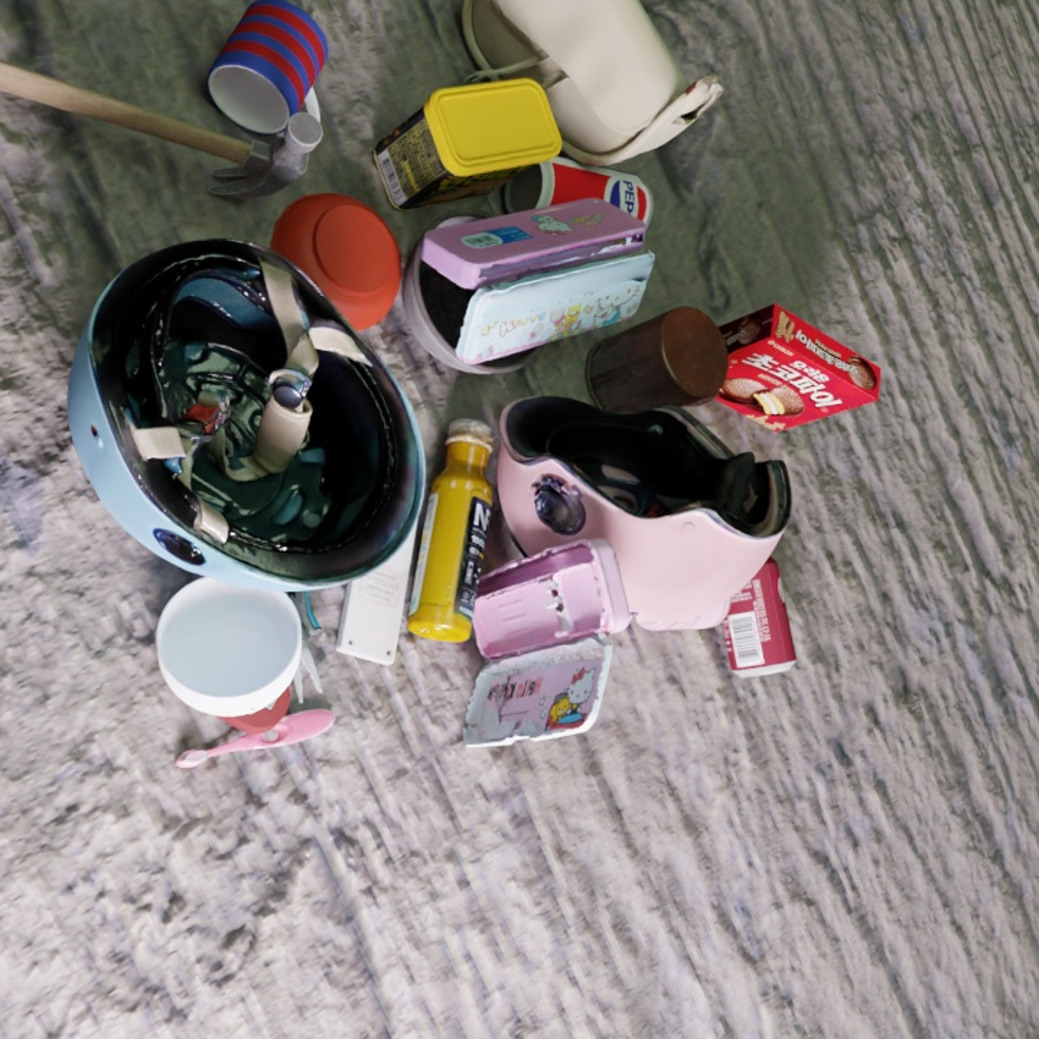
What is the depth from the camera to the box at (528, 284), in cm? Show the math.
Opposite edges: (406, 300), (654, 262)
Actual size across the view: about 21.5 cm
Apparent size = sqrt((654 - 406)^2 + (300 - 262)^2) = 251 px
Focal length: about 1320 px
Depth = focal length * actual size / apparent size = 1320 * 21.5 / 251 = 113.1 cm
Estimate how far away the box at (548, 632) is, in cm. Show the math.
Opposite edges: (549, 548), (549, 739)
Actual size across the view: about 15.1 cm
Apparent size = 739 - 548 = 191 px
Depth = focal length * actual size / apparent size = 1320 * 15.1 / 191 = 104.4 cm
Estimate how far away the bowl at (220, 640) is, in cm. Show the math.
Opposite edges: (155, 647), (301, 647)
Actual size across the view: about 10.6 cm
Apparent size = 301 - 155 = 146 px
Depth = focal length * actual size / apparent size = 1320 * 10.6 / 146 = 95.8 cm
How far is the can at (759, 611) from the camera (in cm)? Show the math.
Opposite edges: (763, 564), (784, 672)
Actual size across the view: about 10.6 cm
Apparent size = sqrt((784 - 763)^2 + (672 - 564)^2) = 110 px
Depth = focal length * actual size / apparent size = 1320 * 10.6 / 110 = 127.2 cm
